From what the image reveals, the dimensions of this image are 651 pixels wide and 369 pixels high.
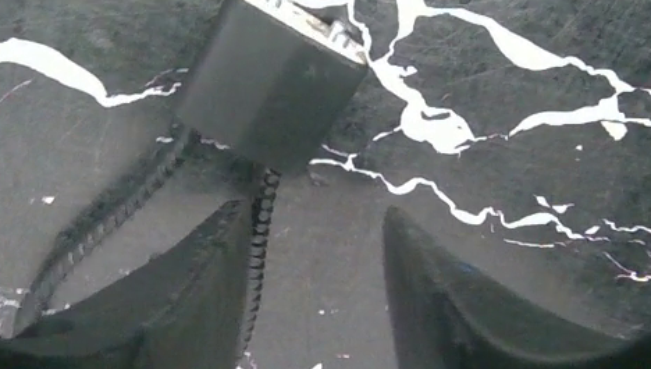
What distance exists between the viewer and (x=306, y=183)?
15.8 centimetres

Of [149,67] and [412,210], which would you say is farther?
[412,210]

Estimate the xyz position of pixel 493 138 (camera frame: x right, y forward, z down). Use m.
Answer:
(0.044, 0.157, -0.012)

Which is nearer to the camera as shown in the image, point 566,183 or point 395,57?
point 395,57

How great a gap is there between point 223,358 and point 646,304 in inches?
5.82

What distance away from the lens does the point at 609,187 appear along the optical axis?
0.169 m

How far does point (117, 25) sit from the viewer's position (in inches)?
5.24

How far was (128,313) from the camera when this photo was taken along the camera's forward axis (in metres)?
0.081

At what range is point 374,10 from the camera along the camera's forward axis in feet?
0.452

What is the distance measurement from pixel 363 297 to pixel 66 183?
0.087 metres

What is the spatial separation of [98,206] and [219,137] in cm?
4.6

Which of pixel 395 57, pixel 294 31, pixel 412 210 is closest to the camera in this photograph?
pixel 294 31

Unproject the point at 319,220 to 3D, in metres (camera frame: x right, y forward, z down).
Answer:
(-0.002, 0.164, 0.009)

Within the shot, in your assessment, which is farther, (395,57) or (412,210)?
(412,210)

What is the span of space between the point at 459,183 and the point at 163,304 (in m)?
0.099

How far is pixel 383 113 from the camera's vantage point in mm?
151

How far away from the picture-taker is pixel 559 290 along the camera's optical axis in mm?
185

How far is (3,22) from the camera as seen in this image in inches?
5.13

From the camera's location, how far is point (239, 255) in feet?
0.403

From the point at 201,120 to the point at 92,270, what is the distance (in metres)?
0.063

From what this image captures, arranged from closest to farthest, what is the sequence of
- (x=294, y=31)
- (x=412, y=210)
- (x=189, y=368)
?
(x=189, y=368) → (x=294, y=31) → (x=412, y=210)

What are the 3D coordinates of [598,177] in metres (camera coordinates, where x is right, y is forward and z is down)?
(0.076, 0.167, -0.002)
